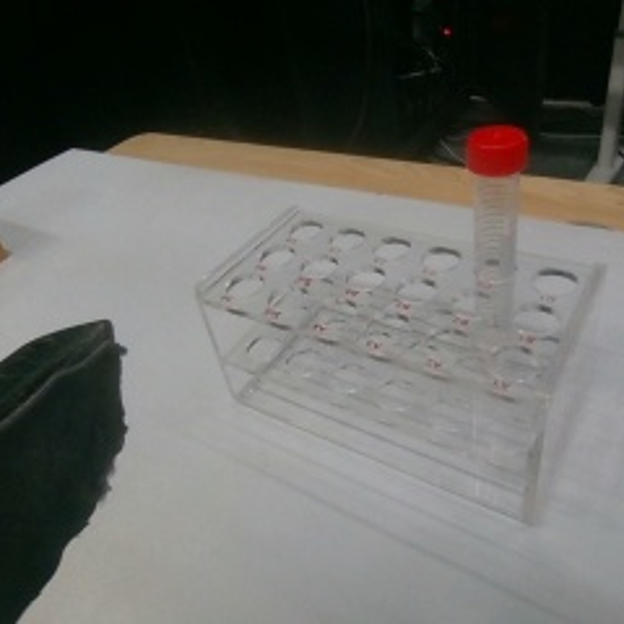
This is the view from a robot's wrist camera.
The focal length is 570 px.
What's the grasp width for the red cap at <497, 144>? Give it in m. Reply in plain English.
=> Measured across, the red cap at <497, 144> comes to 0.019 m.
The red cap at <497, 144> is how far from the camera? Give it in m. Reply in plain English.
=> In this image, the depth of the red cap at <497, 144> is roughly 0.193 m.
